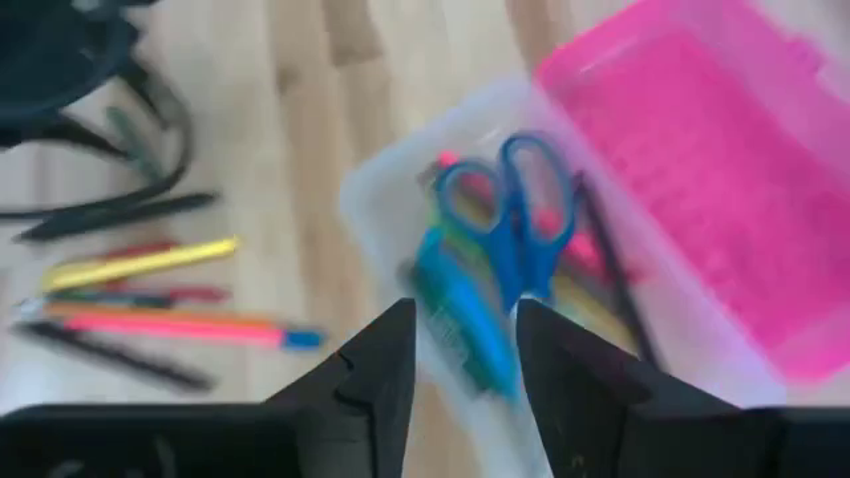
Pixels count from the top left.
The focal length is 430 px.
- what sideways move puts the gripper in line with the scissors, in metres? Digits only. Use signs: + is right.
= 0.042
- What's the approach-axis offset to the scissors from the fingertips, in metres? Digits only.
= 0.126
